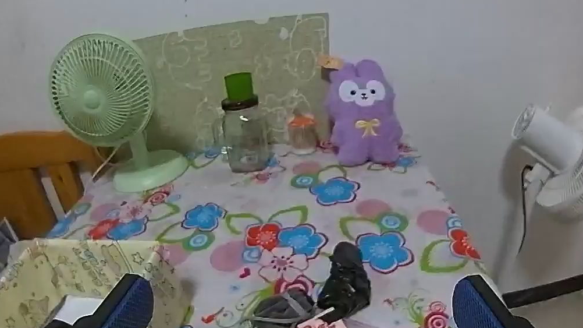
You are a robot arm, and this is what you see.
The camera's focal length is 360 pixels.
<question>Hey, how wide's the purple plush rabbit? A rough figure will do.</question>
<answer>The width of the purple plush rabbit is 12cm.</answer>
<question>From the green lid at pixel (240, 87), how far is the purple plush rabbit at pixel (359, 102)? A rough figure will do.</question>
<answer>The actual distance between the green lid at pixel (240, 87) and the purple plush rabbit at pixel (359, 102) is close to 23cm.</answer>
<question>Tell me the distance from the viewpoint to the purple plush rabbit. A rough figure will do.</question>
<answer>The camera sees the purple plush rabbit at a depth of 67cm.</answer>
